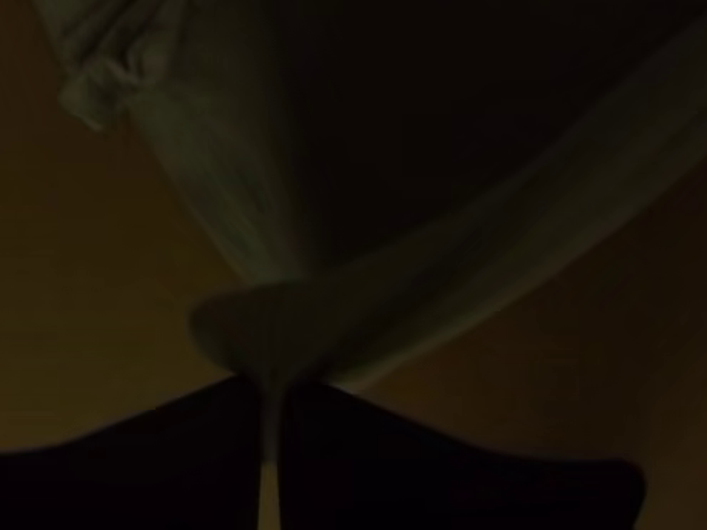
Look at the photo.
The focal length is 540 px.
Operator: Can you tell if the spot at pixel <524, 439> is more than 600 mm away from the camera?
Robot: No.
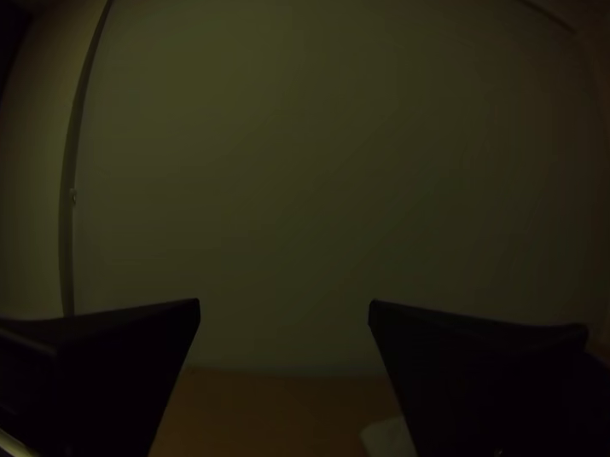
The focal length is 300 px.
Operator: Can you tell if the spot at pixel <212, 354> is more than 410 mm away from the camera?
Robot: Yes.
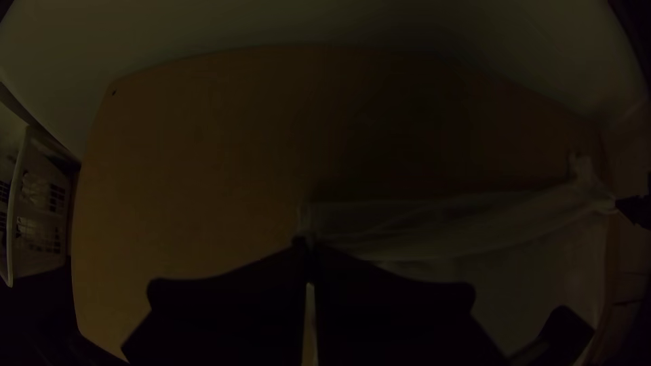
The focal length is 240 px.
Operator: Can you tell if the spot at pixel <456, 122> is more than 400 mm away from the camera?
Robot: No.
